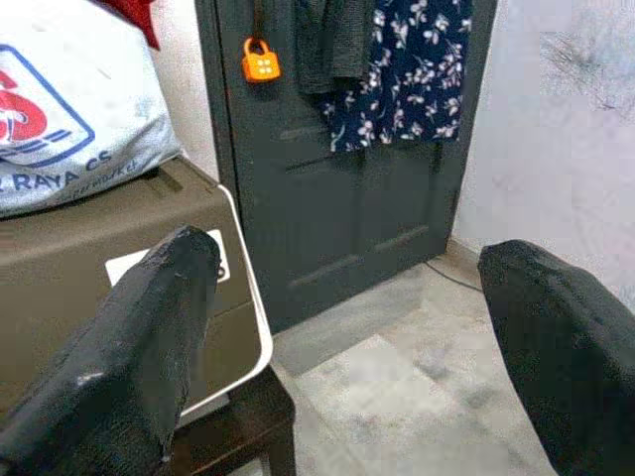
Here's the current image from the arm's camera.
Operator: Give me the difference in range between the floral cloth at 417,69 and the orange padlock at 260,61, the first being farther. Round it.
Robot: 19cm.
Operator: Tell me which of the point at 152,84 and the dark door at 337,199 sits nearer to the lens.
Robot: The point at 152,84.
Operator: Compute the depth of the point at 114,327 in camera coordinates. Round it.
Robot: 6cm.
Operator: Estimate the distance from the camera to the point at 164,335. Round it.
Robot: 7cm.
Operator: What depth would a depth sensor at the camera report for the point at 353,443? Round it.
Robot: 89cm.
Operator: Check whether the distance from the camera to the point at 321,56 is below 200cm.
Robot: Yes.
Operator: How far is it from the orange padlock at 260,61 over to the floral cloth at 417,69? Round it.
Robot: 40cm.
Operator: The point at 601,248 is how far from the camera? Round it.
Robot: 102cm.
